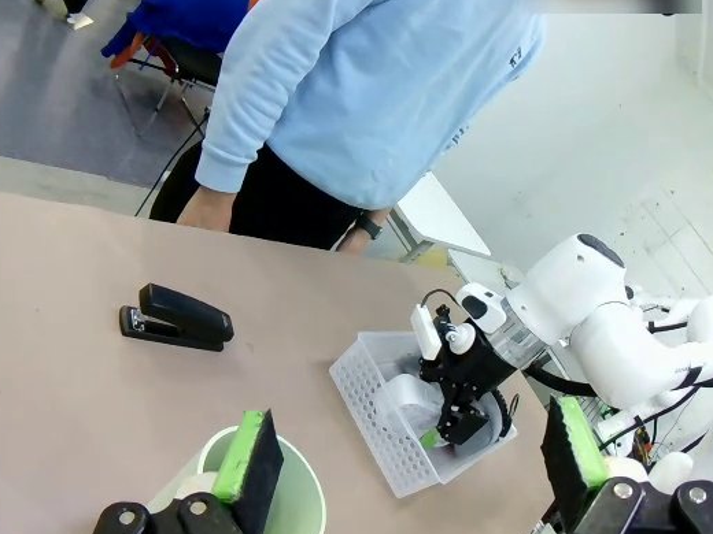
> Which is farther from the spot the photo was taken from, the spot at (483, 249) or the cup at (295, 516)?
Farther: the spot at (483, 249)
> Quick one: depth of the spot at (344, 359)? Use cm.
Its depth is about 62.5 cm.
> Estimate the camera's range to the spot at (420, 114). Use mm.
Approximately 751 mm.
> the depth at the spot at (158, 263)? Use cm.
The depth is 54.6 cm.
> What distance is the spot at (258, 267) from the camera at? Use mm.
Estimated at 684 mm.
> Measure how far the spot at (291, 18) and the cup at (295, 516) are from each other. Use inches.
approx 21.4 in
